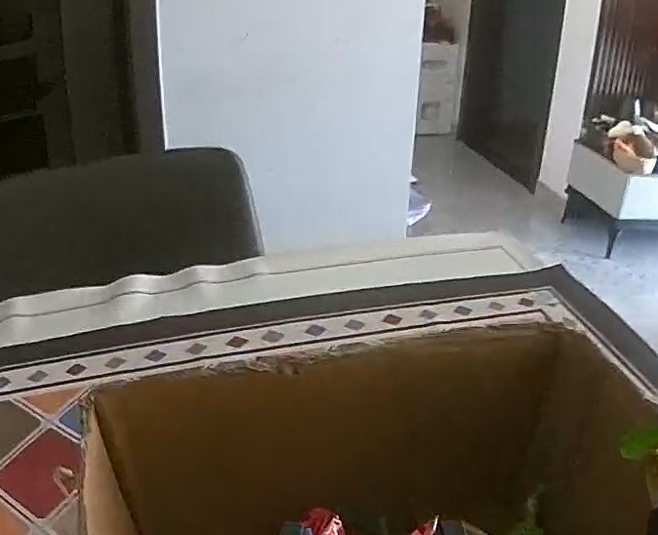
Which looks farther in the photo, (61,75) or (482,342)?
(61,75)

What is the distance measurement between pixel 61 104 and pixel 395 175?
2.912 feet

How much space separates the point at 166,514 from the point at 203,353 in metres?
0.24

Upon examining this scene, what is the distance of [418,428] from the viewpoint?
0.28m

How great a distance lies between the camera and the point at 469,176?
10.034ft

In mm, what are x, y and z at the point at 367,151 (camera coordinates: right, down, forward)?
(91, -286, 1456)

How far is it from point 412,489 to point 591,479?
0.10 m

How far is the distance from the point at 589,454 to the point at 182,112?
1190 mm

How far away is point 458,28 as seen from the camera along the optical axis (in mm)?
3360

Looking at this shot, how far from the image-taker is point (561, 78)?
98.65 inches

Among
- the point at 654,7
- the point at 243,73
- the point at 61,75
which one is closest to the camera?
the point at 243,73

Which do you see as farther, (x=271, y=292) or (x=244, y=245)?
(x=244, y=245)

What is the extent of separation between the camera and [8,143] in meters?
2.84

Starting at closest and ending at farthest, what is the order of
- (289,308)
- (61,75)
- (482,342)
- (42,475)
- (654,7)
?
(482,342)
(42,475)
(289,308)
(61,75)
(654,7)

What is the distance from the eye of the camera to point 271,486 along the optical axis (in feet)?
0.92

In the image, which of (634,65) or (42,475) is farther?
(634,65)

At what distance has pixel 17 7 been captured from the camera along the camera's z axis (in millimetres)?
2748

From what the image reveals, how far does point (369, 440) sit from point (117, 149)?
132.0cm

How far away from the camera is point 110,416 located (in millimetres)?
235

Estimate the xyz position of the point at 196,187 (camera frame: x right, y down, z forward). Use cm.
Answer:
(-14.6, -9.1, 65.7)

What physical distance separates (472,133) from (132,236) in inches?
125.48

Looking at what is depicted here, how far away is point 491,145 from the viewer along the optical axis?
11.112ft

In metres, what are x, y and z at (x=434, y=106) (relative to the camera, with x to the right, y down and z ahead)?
(0.625, -0.997, 3.552)
